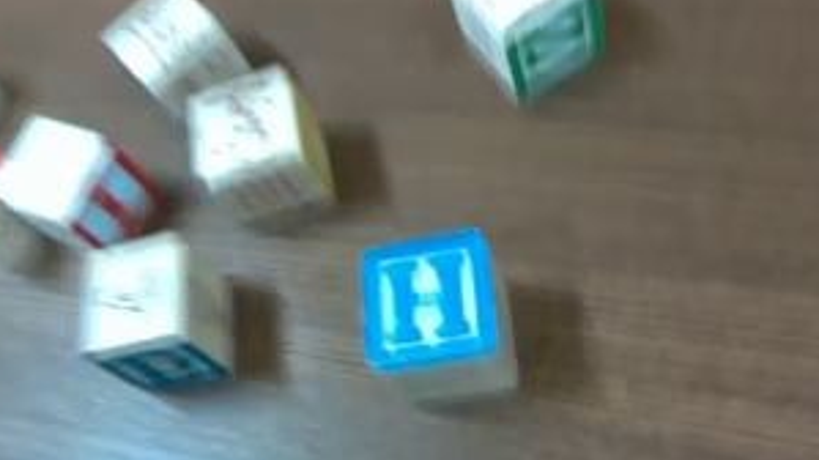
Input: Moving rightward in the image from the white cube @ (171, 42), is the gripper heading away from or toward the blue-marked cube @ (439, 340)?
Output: toward
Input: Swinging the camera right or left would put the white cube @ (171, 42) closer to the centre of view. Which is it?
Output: left
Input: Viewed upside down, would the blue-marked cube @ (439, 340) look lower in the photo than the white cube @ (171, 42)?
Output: no
